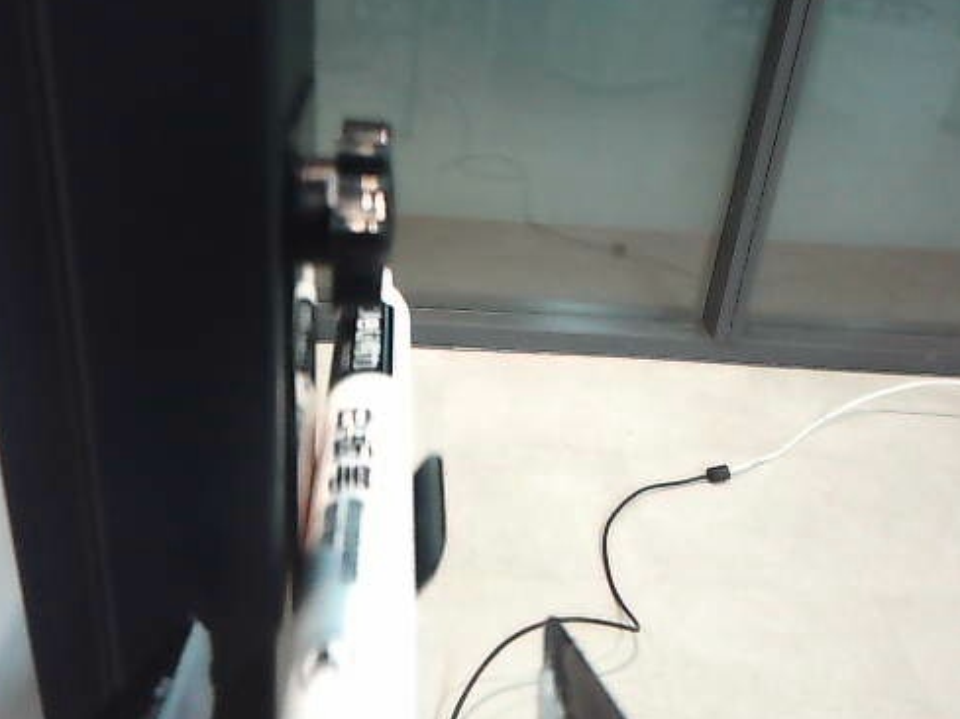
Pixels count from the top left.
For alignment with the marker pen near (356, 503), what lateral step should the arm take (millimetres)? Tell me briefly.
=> That's 6 mm to the left.
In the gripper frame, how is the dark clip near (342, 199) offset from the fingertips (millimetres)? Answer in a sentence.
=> You'd move 5 mm to the left, 39 mm up and 26 mm forward.
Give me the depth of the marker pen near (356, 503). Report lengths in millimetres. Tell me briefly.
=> About 122 mm.
